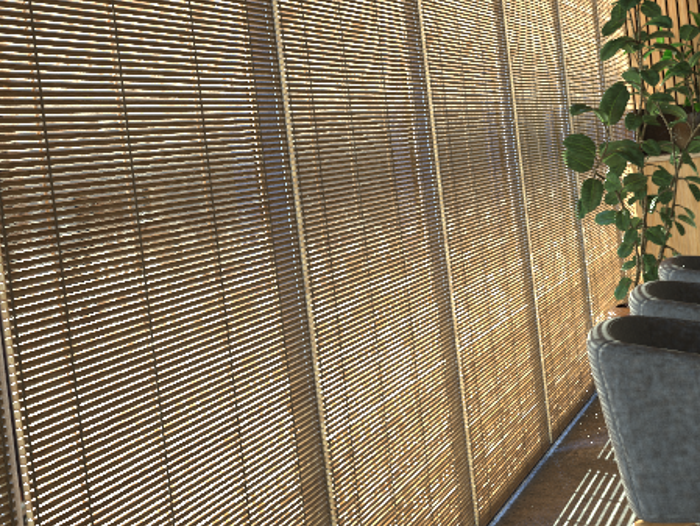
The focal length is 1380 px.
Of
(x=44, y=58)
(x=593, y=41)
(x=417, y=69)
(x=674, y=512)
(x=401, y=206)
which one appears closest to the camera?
(x=44, y=58)

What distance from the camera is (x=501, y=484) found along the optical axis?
225 inches

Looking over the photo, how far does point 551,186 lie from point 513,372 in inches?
58.6

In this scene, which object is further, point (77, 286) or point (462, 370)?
point (462, 370)

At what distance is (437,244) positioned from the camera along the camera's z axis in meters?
5.10

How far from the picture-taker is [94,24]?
9.35ft

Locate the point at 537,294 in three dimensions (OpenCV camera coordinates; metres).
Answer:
(0.90, 0.15, 6.66)

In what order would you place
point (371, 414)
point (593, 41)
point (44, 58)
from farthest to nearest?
point (593, 41)
point (371, 414)
point (44, 58)

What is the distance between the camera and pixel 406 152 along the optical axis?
17.0 ft

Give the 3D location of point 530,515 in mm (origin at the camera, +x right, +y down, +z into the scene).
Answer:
(732, 1018, 5616)

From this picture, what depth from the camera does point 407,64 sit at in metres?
5.18

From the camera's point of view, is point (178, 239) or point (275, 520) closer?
point (178, 239)

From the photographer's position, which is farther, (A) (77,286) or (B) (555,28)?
(B) (555,28)

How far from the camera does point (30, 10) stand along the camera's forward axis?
262cm

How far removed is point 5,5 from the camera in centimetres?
255

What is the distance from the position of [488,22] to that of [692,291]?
198cm

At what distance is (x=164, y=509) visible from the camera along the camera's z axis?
117 inches

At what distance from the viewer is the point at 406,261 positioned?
186 inches

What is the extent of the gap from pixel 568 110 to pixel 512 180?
168 centimetres

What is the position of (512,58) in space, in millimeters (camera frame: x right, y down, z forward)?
(781, -983, 6592)

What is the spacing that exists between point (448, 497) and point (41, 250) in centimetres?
268

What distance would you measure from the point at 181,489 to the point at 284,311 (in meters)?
0.74

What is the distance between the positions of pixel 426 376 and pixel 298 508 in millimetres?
1263
